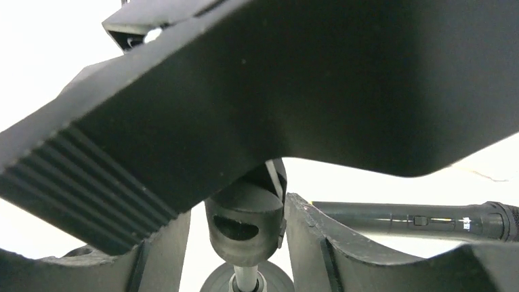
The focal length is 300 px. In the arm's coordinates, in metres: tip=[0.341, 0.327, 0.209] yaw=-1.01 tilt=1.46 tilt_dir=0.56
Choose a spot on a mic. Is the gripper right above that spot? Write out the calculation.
Mic: pixel (491, 220)
Where the gripper would land: (247, 283)
Offset right in the picture ~ 0.258 m
Offset up in the picture ~ 0.050 m
Picture right, in the arm's axes = (cos(yaw), sin(yaw)) = (cos(-1.01), sin(-1.01)) = (0.532, -0.847)
Picture up, in the arm's axes = (-sin(yaw), cos(yaw)) = (0.847, 0.532)
Move = offset right * picture right + offset up * picture up = 0.258 * (0.532, -0.847) + 0.050 * (0.847, 0.532) = (0.180, -0.192) m
Goal = tip + move = (0.341, 0.327) + (0.180, -0.192) = (0.521, 0.135) m
Distance to move = sqrt(0.180**2 + (-0.192)**2) = 0.263 m
Lined up (within 0.02 m)? 0.263 >= 0.02, so no
